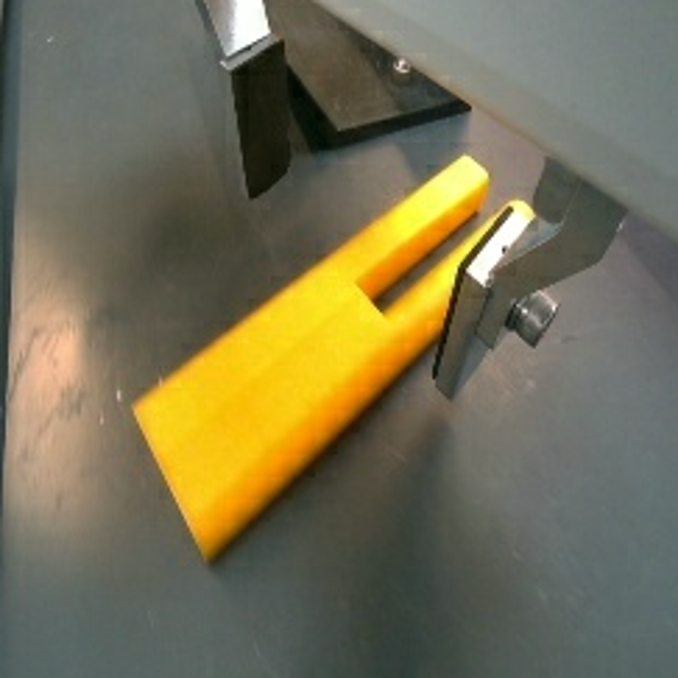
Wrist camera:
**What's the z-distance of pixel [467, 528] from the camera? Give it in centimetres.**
12.6 centimetres.

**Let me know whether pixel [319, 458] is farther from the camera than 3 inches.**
Yes.

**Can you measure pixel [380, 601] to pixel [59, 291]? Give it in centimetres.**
14.1 centimetres.

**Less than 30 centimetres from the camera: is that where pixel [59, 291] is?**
Yes.

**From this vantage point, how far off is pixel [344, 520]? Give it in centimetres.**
12.6 centimetres.

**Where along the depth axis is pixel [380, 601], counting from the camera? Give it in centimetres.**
11.6 centimetres.

